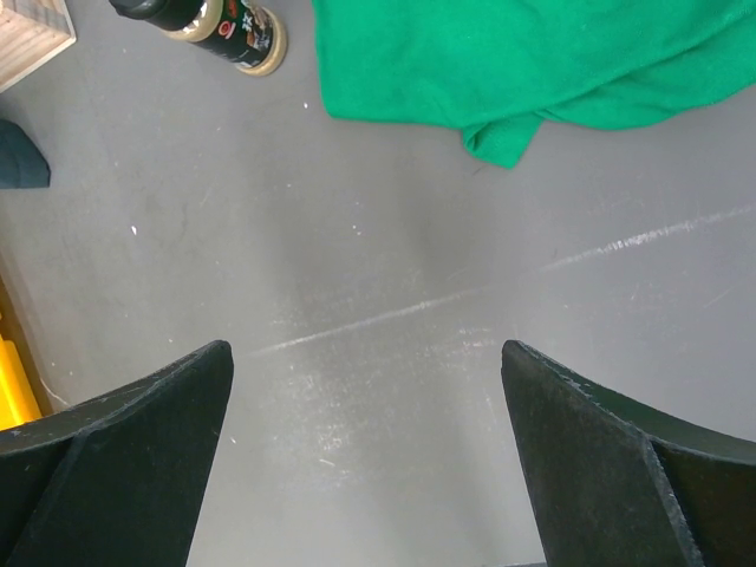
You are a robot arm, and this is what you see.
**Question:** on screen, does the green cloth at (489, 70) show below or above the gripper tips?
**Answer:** above

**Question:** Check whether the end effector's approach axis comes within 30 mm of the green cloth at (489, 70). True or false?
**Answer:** false

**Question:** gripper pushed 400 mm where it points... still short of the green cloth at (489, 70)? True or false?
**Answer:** false

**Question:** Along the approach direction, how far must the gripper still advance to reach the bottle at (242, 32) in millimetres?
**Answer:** ~194 mm

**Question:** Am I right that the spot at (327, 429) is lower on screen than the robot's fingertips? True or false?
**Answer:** true

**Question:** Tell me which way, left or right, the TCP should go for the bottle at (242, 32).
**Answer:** left

